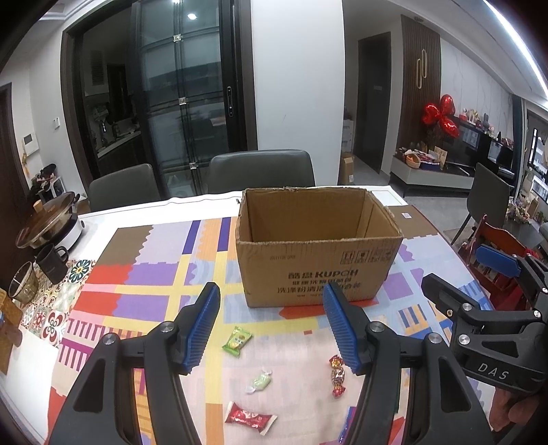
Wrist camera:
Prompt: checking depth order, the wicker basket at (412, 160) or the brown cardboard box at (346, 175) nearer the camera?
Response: brown cardboard box

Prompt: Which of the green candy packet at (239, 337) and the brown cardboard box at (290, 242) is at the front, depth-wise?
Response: brown cardboard box

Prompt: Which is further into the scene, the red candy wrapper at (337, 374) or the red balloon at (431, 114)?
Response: red balloon

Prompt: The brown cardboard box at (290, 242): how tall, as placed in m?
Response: 0.15

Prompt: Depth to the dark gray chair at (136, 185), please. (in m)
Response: 0.73

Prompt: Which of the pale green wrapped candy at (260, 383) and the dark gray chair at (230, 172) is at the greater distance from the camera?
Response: dark gray chair

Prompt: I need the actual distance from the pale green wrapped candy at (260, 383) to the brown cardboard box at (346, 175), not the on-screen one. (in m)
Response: 1.57

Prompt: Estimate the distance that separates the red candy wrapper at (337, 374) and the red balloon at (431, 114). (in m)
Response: 2.85

